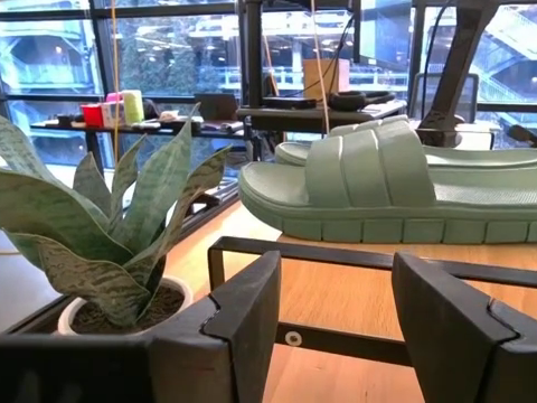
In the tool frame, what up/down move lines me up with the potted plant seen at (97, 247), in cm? It's 5.1 cm down.
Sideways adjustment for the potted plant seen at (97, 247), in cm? About 14.7 cm to the left.
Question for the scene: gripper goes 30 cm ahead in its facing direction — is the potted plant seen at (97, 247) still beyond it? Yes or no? No
